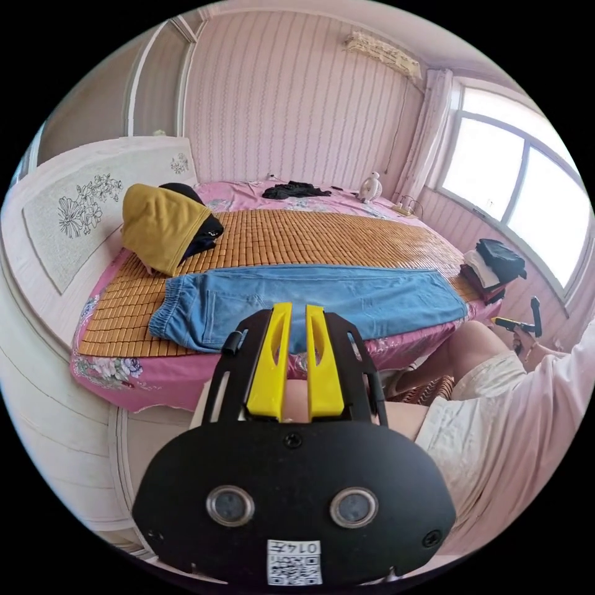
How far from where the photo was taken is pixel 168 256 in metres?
0.484

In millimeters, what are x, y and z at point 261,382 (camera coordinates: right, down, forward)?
(-16, 34, 69)

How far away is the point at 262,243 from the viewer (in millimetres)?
723

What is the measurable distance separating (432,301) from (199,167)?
2.596 metres

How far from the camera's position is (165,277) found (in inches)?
20.30

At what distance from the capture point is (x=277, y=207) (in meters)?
1.096

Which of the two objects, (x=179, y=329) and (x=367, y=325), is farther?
(x=367, y=325)

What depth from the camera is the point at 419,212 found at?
2.074 metres

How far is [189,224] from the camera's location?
0.512 meters

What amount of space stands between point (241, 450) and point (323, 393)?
0.039m

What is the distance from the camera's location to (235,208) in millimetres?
1033

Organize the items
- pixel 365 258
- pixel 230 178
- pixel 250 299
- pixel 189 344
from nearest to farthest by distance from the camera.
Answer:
pixel 189 344 → pixel 250 299 → pixel 365 258 → pixel 230 178

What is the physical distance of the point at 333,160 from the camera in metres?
1.847

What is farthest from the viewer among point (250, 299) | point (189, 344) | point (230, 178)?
point (230, 178)

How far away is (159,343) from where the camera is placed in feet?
1.183

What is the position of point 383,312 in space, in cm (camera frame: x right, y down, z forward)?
(26.4, 2.8, 52.0)

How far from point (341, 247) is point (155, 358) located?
0.823 metres

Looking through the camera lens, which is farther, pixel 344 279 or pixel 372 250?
pixel 372 250

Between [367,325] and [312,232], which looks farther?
[312,232]

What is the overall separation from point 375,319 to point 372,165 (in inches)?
102.69

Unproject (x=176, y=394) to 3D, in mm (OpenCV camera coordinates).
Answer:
(-356, 261, 388)

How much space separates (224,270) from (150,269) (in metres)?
0.290

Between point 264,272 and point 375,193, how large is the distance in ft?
5.241
